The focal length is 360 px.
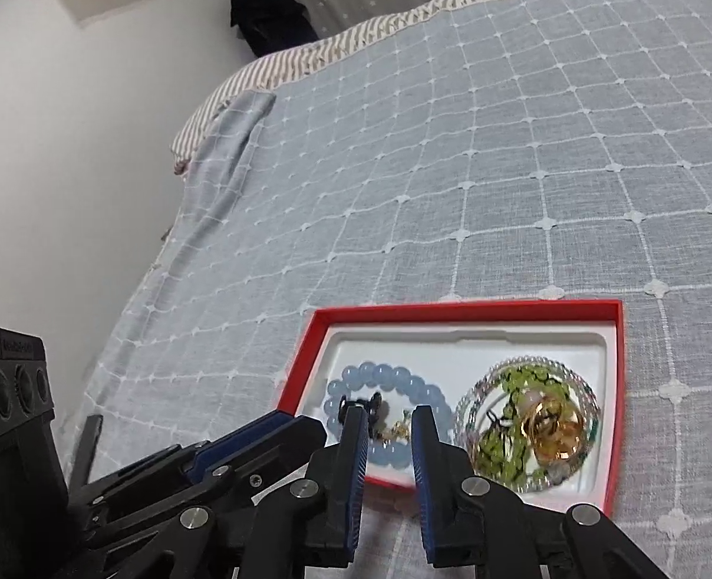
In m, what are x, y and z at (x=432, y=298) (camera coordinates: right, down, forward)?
(0.057, 0.006, 0.266)

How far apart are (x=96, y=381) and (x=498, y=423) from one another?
2.460 ft

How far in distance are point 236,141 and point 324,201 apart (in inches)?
19.26

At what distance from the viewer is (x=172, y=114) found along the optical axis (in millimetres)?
1669

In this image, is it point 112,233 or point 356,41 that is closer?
point 356,41

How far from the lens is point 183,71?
1.691 metres

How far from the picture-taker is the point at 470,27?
537 mm

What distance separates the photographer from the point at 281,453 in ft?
0.421

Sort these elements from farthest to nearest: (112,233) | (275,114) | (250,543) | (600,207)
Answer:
1. (112,233)
2. (275,114)
3. (600,207)
4. (250,543)

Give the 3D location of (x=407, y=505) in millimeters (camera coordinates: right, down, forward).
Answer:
(27, 121, 177)

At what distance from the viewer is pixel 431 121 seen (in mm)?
494

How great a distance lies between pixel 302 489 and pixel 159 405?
0.427m

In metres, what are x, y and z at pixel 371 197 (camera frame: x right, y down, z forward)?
(0.016, -0.109, 0.421)

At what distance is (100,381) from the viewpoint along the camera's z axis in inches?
22.45

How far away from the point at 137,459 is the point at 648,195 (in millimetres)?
609

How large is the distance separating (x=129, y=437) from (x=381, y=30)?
92.6 cm

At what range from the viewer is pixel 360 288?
32.2cm

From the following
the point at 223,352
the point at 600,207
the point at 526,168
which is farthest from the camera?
the point at 223,352

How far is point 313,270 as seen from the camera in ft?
1.261

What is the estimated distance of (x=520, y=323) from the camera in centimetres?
16.2

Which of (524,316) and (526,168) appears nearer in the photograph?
(524,316)

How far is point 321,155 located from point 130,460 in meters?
0.590

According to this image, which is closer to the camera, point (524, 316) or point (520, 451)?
point (520, 451)
